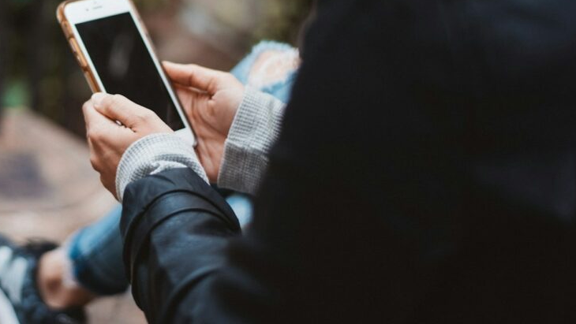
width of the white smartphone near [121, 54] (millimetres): 59
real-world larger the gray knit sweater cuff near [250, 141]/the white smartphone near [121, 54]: white smartphone
